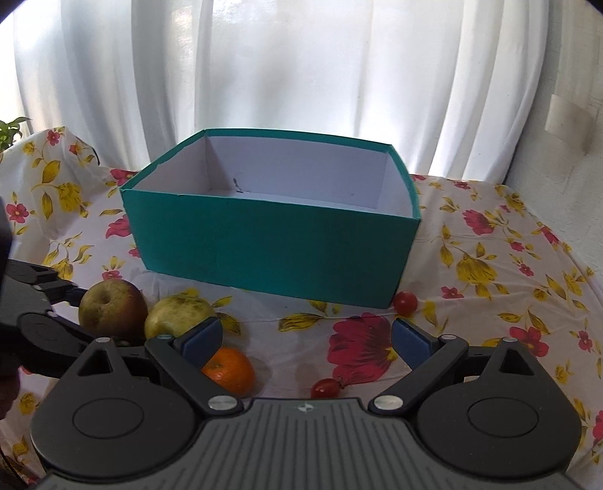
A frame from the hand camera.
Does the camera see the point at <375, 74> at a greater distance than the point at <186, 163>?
Yes.
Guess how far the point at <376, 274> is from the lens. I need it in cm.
24.8
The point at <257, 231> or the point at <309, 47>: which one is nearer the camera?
point at <257, 231>
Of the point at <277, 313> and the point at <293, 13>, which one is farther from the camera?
point at <293, 13>
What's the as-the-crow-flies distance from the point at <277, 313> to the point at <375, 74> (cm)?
43.7
